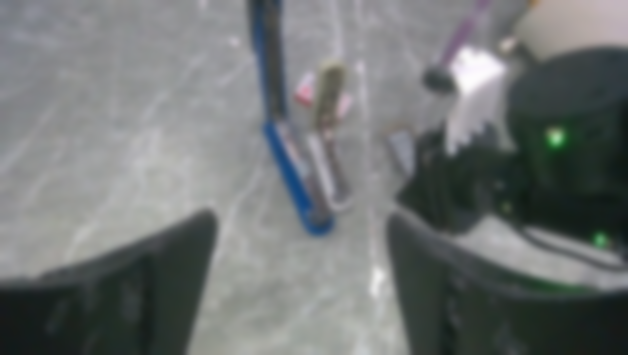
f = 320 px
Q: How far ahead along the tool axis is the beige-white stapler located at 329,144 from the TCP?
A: approximately 18.8 cm
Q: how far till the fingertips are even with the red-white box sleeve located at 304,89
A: approximately 27.1 cm
